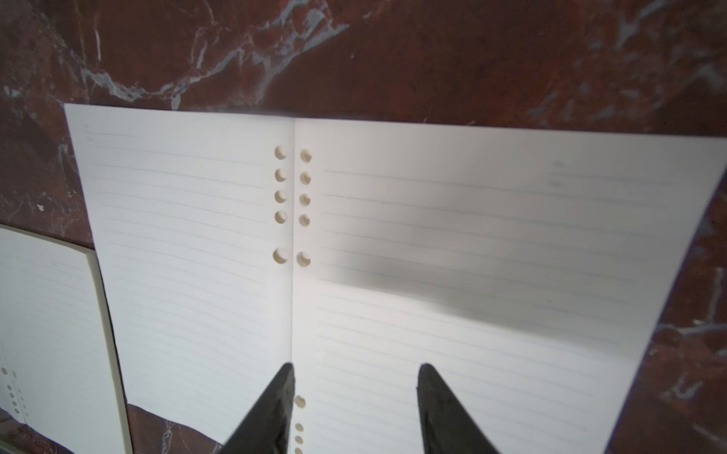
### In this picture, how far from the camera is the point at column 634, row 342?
10.1 centimetres

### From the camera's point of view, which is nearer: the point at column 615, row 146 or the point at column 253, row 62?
The point at column 615, row 146

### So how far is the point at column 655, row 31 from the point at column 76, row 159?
28.6 centimetres

